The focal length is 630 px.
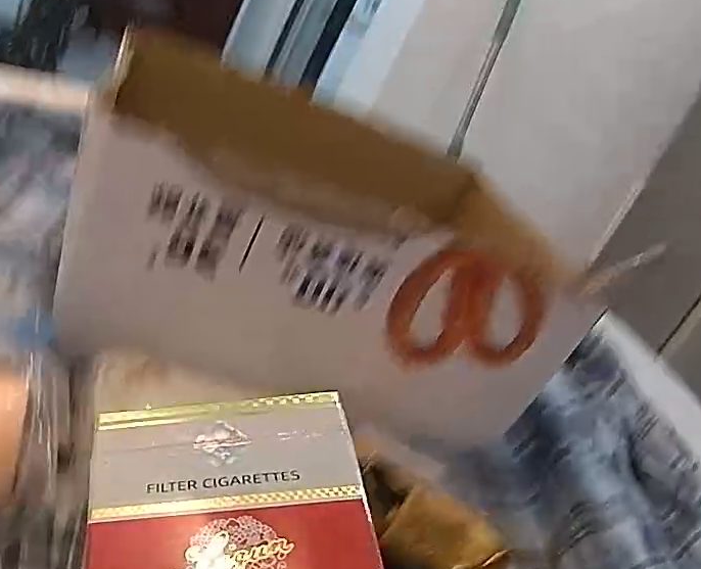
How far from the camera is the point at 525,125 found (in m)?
1.718

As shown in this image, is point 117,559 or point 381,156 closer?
point 117,559

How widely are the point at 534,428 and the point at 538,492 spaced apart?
0.035 metres

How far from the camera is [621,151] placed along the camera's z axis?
183.8 centimetres

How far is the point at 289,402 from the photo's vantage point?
13.5cm

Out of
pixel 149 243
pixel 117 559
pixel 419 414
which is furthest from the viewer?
pixel 419 414

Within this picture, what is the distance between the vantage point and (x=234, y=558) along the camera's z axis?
102mm

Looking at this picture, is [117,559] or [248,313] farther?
[248,313]

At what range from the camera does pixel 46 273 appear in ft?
0.825

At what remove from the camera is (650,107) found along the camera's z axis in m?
1.771

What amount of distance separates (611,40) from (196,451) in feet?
6.129

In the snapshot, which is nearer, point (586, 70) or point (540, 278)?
point (540, 278)

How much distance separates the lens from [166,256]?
7.83 inches

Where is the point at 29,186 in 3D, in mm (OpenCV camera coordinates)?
(-169, -60, 307)

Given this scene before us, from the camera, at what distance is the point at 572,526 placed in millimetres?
249

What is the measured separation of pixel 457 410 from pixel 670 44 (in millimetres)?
1878

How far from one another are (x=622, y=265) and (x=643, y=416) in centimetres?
154.7

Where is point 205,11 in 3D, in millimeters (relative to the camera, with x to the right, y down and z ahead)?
(-847, -1817, 3764)

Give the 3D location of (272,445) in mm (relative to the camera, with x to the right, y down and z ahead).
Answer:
(-16, 33, 125)

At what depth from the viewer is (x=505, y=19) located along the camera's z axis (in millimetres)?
1521

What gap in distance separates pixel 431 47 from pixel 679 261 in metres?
0.928

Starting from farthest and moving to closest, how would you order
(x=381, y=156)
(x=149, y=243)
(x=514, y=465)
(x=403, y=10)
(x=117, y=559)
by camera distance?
1. (x=403, y=10)
2. (x=381, y=156)
3. (x=514, y=465)
4. (x=149, y=243)
5. (x=117, y=559)

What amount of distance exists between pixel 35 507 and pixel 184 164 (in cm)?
11.1
